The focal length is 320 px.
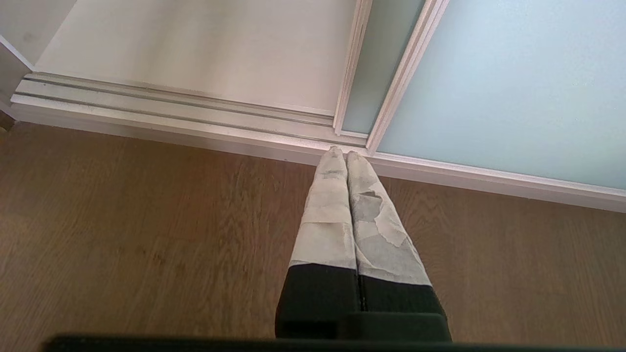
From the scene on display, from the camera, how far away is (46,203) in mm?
691

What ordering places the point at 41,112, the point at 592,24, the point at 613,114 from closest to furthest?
the point at 592,24, the point at 613,114, the point at 41,112

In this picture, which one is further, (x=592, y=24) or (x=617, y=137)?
(x=617, y=137)

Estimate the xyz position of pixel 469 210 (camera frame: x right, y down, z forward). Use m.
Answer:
(0.386, 0.084, 0.768)

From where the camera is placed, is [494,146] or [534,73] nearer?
[534,73]

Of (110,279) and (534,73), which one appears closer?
(534,73)

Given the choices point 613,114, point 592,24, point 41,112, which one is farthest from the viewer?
point 41,112

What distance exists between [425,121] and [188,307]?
586 millimetres

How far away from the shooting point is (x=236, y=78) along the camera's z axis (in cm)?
76.5

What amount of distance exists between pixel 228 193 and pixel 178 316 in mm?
274

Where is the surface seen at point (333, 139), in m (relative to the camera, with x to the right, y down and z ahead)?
(0.047, -0.084, 0.720)

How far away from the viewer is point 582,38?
1.237 ft

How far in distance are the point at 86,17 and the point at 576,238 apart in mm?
1370

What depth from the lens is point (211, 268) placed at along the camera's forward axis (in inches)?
26.18

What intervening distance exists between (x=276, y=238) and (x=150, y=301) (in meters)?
0.28

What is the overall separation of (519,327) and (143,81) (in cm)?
102.8

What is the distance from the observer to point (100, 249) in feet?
2.17

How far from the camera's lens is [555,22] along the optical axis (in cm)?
35.9

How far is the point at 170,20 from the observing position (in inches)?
32.21

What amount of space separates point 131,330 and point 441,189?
72.9cm

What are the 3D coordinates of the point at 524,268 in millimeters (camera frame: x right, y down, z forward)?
(503, 220, 736)

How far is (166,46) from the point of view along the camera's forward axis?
0.79 metres

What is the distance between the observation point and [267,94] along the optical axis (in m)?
0.76
